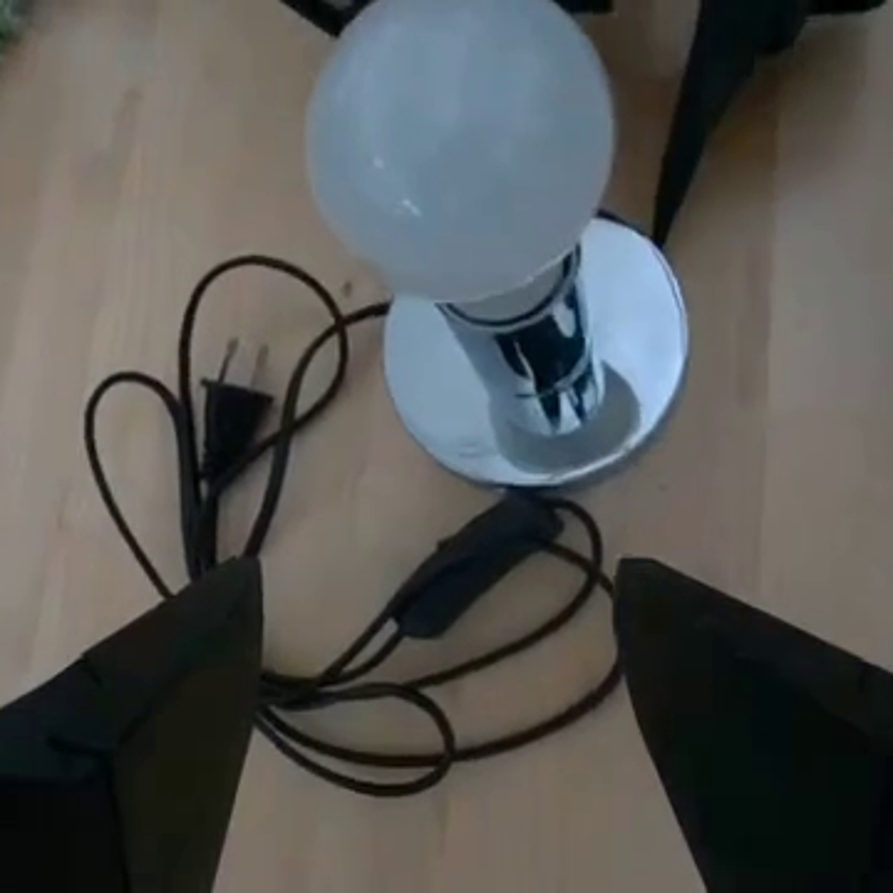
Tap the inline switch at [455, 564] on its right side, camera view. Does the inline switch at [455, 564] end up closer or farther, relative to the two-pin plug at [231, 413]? closer
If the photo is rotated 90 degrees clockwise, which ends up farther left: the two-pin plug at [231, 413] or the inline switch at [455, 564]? the inline switch
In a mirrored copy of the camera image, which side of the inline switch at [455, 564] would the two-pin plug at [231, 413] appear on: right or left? right
